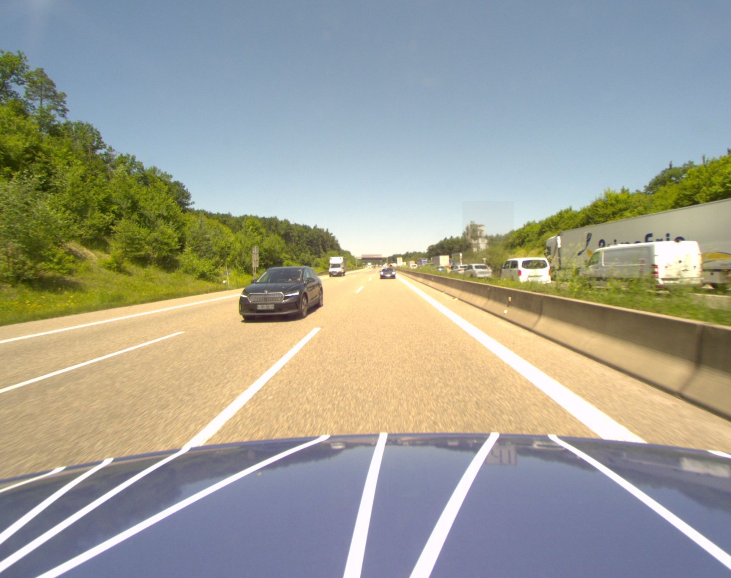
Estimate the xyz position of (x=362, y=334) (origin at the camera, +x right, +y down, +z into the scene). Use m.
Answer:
(-0.04, 1.09, 8.05)

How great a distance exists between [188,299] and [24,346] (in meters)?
12.4

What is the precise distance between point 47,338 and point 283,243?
44.4m

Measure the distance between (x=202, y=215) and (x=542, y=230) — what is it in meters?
58.1

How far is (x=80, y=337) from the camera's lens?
368 inches

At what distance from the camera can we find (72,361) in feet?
22.5

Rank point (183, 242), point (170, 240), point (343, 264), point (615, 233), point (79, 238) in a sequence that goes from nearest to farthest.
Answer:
point (615, 233), point (79, 238), point (170, 240), point (183, 242), point (343, 264)

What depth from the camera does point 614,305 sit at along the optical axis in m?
5.81

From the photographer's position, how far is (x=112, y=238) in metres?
27.5

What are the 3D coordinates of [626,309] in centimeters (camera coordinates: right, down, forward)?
(470, 37, 566)

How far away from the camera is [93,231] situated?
23459 mm

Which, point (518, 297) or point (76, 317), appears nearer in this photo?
point (518, 297)

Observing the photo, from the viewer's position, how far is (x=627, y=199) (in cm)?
4366

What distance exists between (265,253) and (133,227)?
22692mm

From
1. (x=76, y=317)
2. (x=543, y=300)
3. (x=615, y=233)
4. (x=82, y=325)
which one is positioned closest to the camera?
(x=543, y=300)

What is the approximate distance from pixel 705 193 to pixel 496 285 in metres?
37.4

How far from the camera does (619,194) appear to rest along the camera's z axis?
44.4 metres

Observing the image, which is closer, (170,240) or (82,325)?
(82,325)

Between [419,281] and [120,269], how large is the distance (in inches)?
889

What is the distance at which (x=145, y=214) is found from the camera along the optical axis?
26.4m

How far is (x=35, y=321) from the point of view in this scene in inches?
497

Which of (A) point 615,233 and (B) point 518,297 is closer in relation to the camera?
(B) point 518,297

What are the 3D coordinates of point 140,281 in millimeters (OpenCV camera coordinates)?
(-15355, -568, 23612)
